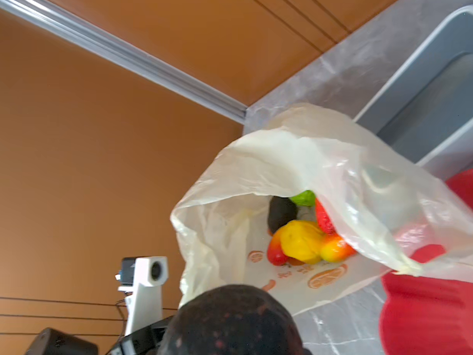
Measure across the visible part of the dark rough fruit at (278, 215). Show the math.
Physical size ≈ 5.7 cm
Endpoints: (268, 214), (296, 218)
Apparent size = √((296 - 268)² + (218 - 214)²) = 28 px
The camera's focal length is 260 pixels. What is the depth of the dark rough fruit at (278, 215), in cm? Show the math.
Depth = focal length · physical size / apparent size = 260 · 5.7 / 28 = 52.9 cm
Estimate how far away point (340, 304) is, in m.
0.400
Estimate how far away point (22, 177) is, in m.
0.607
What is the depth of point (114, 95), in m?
0.705
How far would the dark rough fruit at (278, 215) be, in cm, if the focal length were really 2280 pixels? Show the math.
Depth = focal length · physical size / apparent size = 2280 · 5.7 / 28 = 464.1 cm
